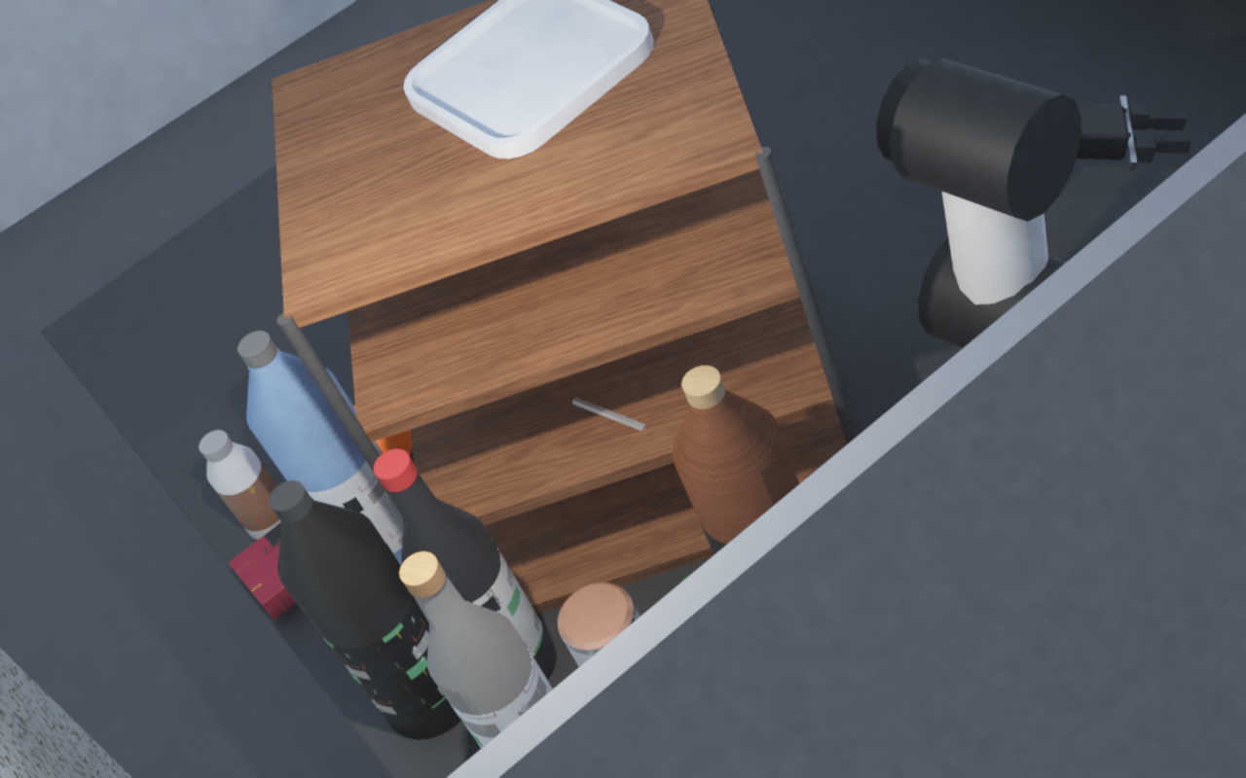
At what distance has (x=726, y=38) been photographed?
211.8 cm

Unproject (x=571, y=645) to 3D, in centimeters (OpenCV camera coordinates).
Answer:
(-4.2, 21.2, 145.7)

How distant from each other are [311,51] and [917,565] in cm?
304.4

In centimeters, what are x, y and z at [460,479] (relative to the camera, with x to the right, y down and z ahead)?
(-14.4, 8.1, 156.2)

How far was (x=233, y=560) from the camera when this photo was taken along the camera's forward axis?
1.76 m

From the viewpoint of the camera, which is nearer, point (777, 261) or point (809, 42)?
point (777, 261)

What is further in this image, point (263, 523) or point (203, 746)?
point (203, 746)

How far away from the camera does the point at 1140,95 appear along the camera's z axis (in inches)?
72.83

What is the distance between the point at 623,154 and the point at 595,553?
45.4 cm

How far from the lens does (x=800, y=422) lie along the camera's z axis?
5.507 ft

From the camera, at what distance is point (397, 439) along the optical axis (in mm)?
1768

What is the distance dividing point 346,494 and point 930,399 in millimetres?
796

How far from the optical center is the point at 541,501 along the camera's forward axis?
1.53 meters

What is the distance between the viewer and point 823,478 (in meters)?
0.93

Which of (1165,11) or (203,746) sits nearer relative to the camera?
(1165,11)

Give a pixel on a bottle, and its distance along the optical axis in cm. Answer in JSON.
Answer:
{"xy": [360, 608], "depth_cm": 143.9}

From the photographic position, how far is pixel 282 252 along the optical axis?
4.538 feet

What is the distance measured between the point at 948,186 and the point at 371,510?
61.1cm
